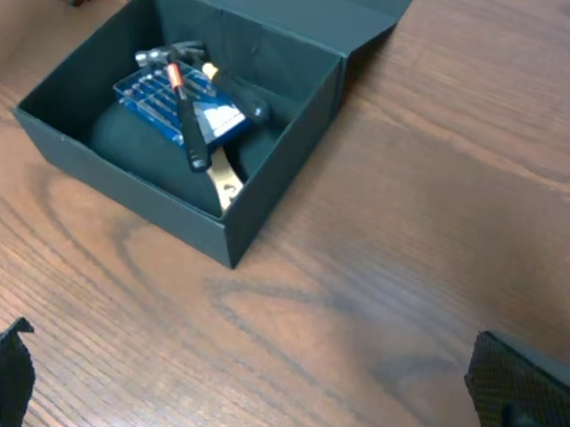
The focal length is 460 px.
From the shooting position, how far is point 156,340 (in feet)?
1.099

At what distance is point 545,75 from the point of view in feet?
1.587

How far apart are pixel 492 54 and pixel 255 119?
0.291 m

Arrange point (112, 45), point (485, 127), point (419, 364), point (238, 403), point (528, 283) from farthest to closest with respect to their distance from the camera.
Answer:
point (485, 127) > point (112, 45) > point (528, 283) > point (419, 364) > point (238, 403)

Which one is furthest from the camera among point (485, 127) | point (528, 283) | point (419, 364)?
point (485, 127)

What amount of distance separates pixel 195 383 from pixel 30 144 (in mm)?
271

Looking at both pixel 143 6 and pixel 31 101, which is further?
pixel 143 6

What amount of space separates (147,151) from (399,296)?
0.250 metres

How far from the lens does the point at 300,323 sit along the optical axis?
13.71 inches

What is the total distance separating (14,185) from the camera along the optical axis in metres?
0.390

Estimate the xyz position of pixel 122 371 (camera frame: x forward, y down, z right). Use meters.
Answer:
(0.323, 0.113, -0.117)

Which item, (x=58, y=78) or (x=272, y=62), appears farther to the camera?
(x=272, y=62)

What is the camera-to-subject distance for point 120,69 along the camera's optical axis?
424mm

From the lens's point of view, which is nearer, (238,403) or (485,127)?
(238,403)

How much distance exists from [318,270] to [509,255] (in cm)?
15.5

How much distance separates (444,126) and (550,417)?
40.2cm

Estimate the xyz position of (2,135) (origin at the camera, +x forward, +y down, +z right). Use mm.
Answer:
(415, -75, -271)

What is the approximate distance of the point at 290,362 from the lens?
0.334 m

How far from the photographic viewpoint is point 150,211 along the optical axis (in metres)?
0.351

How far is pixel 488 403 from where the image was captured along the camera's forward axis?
9.3cm

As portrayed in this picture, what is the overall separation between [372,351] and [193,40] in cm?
32.6

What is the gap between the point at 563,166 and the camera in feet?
1.409

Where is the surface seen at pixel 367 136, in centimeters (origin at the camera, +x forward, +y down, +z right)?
(43.5, -7.2, 7.6)
